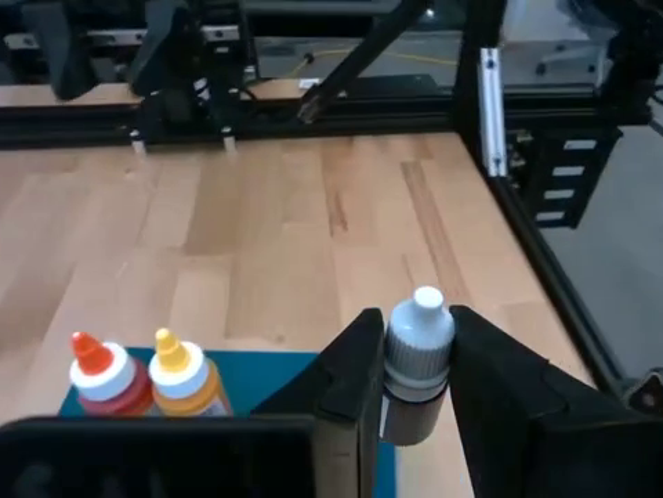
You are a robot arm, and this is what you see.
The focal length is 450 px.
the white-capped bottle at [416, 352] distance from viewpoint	4 in.
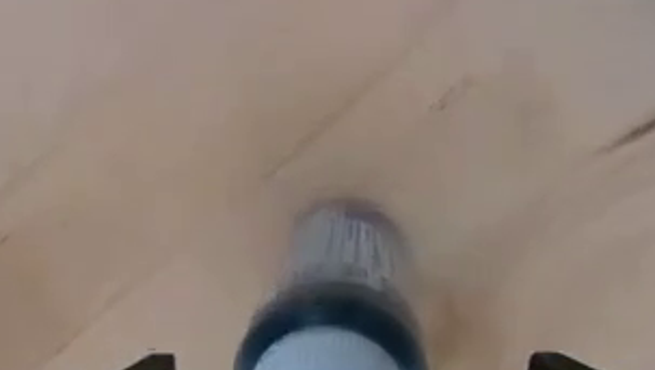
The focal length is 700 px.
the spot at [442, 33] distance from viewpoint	7 in.
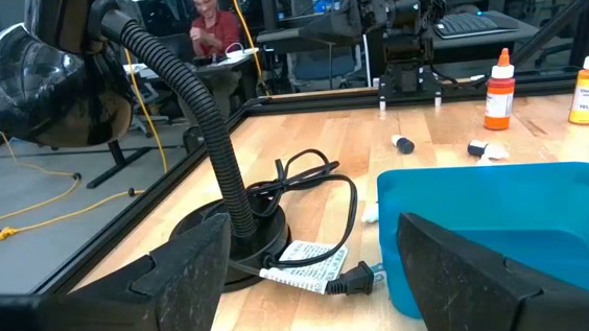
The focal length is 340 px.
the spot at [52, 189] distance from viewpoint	114 in.
